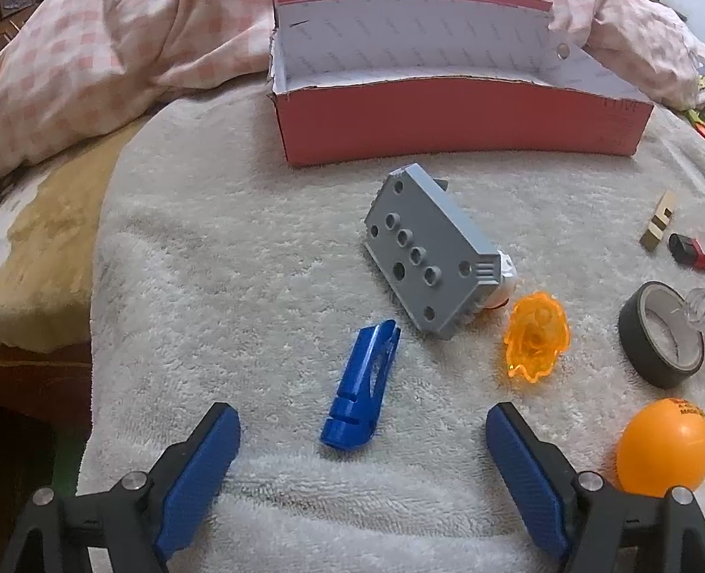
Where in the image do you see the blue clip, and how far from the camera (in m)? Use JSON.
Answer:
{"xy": [361, 384], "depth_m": 0.113}

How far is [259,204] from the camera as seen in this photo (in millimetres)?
184

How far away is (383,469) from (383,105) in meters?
0.172

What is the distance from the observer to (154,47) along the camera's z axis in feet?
0.910

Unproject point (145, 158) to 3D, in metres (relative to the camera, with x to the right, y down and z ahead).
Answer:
(-0.147, -0.093, 0.213)

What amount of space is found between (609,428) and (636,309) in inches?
2.08

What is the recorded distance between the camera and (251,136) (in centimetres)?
23.2

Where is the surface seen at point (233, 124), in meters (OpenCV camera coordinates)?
(-0.092, -0.125, 0.247)

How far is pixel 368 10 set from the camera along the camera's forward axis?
253 mm

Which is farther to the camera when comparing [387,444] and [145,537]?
[387,444]

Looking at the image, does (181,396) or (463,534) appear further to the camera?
(181,396)

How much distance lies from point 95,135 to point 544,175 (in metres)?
0.438

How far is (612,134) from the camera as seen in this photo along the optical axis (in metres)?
0.201

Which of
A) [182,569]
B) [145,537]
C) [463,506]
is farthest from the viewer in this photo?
[463,506]

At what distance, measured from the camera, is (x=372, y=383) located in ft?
0.378

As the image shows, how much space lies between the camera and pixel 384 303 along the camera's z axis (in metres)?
0.145

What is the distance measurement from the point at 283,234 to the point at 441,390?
0.334 feet

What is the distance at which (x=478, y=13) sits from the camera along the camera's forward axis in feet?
0.851
